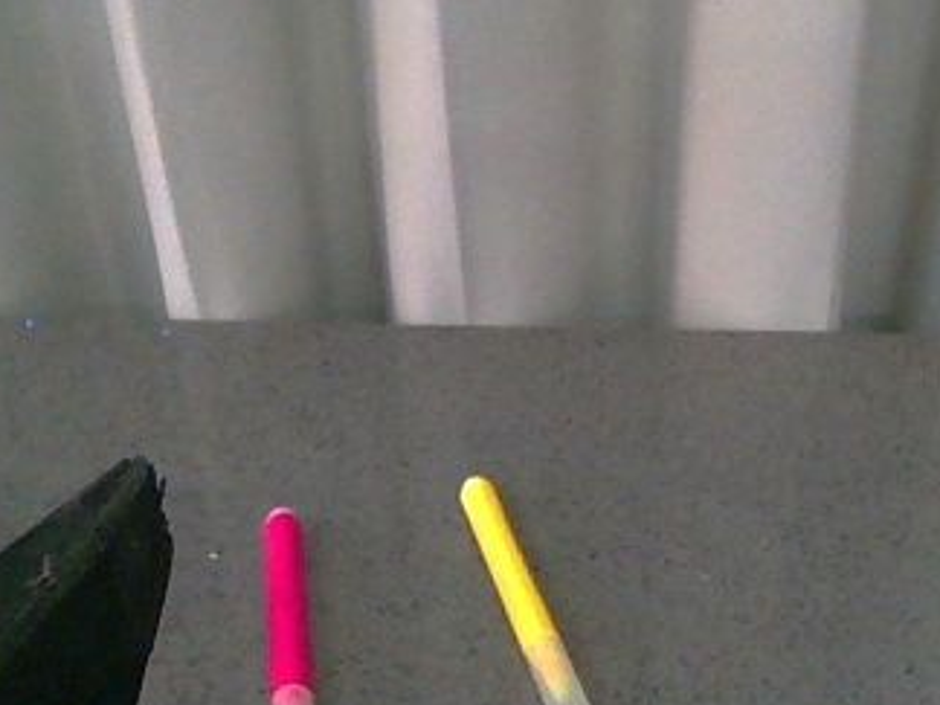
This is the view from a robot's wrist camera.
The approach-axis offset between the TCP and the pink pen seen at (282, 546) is 28.2 cm.
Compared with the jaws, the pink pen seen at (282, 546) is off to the left.
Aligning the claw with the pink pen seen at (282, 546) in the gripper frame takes 11.2 cm left and 28.7 cm down.
